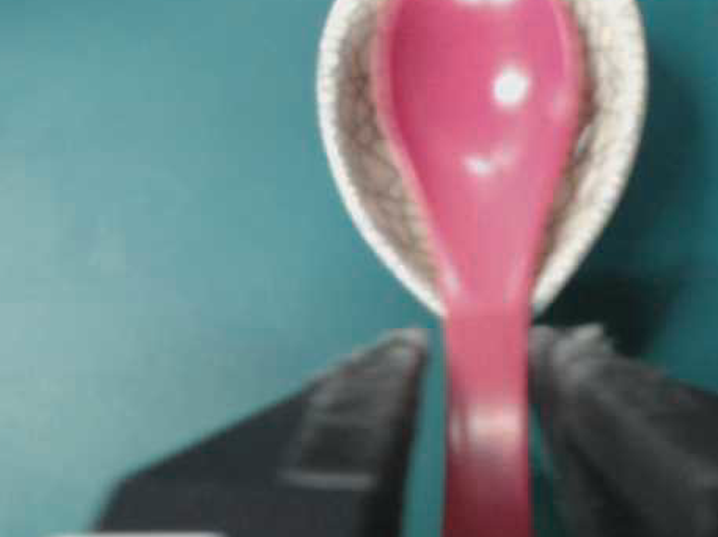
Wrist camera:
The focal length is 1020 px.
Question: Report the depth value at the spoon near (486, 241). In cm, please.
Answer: 18.9

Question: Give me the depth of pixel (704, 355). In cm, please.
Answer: 19.8

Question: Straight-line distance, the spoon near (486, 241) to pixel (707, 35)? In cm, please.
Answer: 8.1

